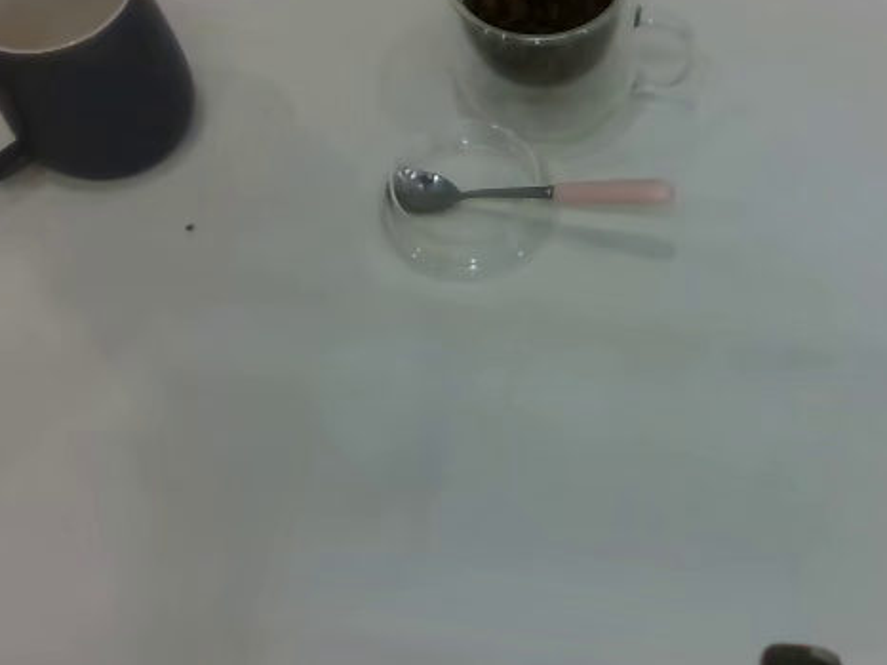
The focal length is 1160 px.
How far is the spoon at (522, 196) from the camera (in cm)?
57.6
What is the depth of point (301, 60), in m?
0.620
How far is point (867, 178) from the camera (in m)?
0.577
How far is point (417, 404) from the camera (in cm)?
52.3
